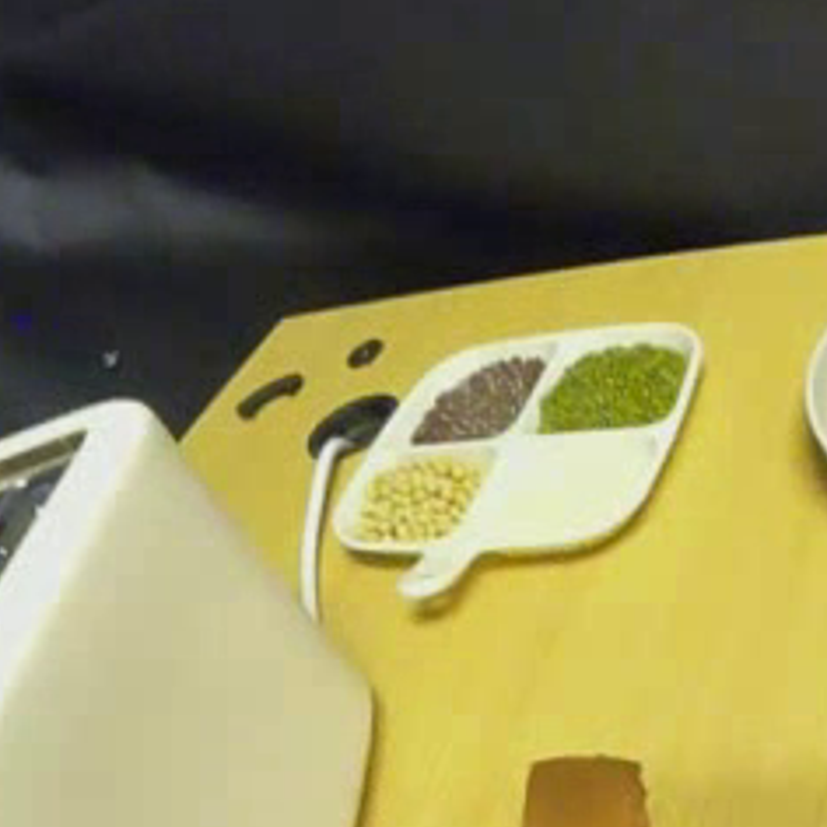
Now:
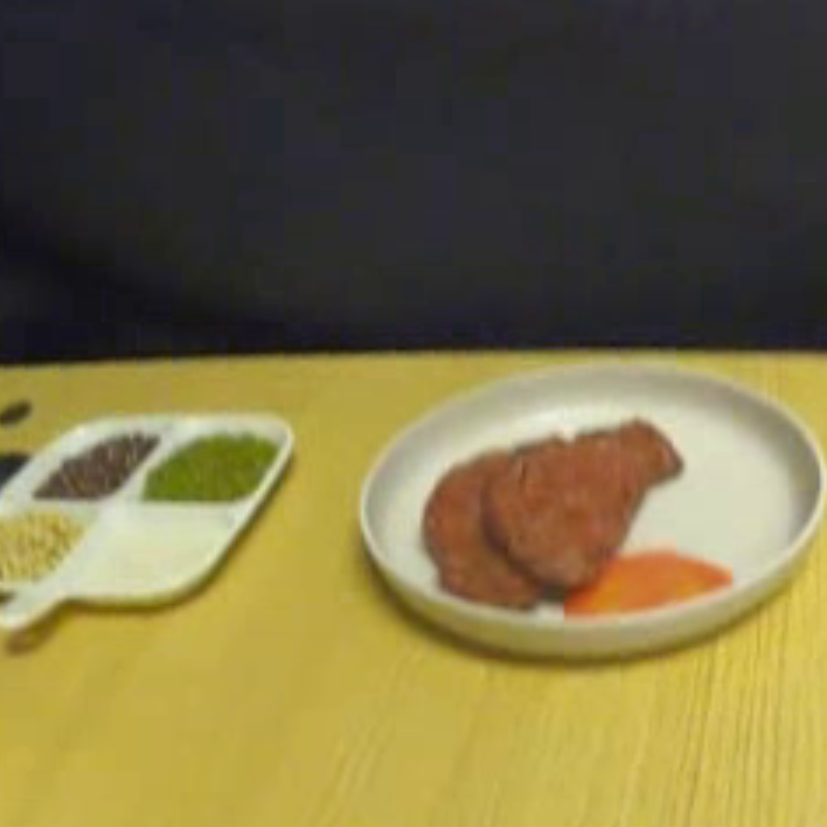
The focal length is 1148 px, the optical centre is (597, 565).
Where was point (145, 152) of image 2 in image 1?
[462, 60]
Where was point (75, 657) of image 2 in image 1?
[500, 618]
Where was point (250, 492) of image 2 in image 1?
[667, 409]
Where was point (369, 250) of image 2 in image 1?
[734, 135]
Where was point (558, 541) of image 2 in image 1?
out of view
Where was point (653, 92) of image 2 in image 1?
out of view
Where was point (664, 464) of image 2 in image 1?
out of view
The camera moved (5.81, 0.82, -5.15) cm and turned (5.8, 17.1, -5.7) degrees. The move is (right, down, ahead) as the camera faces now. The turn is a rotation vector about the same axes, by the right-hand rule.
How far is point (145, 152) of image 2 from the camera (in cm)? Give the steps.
In image 1: (462, 60)
Lens distortion: too large to triangulate
Estimated depth ≈ 64.1 cm
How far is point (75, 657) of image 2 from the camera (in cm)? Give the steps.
In image 1: (500, 618)
Lens distortion: too large to triangulate
Estimated depth ≈ 44.8 cm
